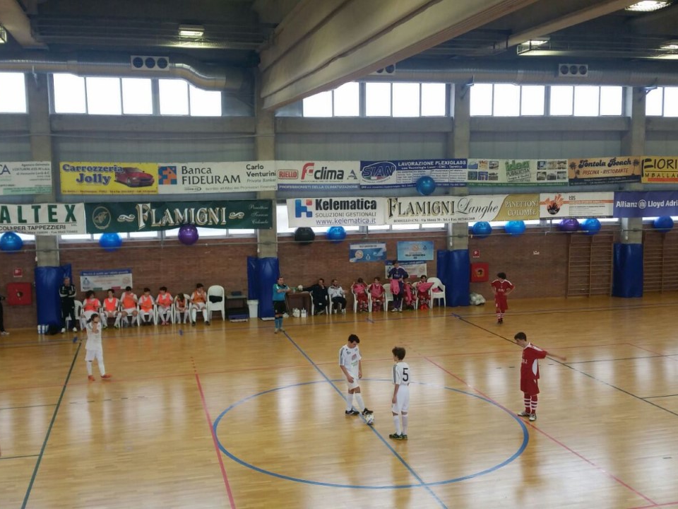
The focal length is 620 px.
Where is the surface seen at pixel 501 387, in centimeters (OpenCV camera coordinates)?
(345, 283, 1341)

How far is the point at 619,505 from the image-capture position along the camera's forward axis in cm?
834

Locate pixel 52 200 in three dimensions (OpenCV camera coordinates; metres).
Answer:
(-9.18, -1.73, 19.47)

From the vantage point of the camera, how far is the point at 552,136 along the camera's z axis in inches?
954

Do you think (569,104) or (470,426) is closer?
(470,426)

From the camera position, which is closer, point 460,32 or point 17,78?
point 460,32

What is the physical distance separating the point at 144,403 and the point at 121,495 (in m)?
4.02

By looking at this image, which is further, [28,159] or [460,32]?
[28,159]

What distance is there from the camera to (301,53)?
49.5ft

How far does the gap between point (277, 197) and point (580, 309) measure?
1152 cm

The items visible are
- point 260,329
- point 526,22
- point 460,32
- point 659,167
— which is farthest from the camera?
point 659,167

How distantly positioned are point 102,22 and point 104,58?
1724mm

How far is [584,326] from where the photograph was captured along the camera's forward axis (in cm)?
1960

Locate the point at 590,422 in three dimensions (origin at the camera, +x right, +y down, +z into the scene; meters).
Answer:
(4.51, 3.01, 11.40)

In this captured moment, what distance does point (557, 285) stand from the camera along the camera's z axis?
24951 millimetres

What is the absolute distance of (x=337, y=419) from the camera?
11497 millimetres

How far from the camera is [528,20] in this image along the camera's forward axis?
54.2 ft

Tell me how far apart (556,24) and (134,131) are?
43.1 feet

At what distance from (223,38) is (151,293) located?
8.84 metres

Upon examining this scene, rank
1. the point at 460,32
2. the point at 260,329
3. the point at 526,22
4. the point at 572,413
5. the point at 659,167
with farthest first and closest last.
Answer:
the point at 659,167 → the point at 260,329 → the point at 526,22 → the point at 572,413 → the point at 460,32

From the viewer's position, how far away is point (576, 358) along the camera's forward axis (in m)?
15.7

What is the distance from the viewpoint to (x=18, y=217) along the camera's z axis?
61.5 ft

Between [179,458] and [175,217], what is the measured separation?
11.6 m
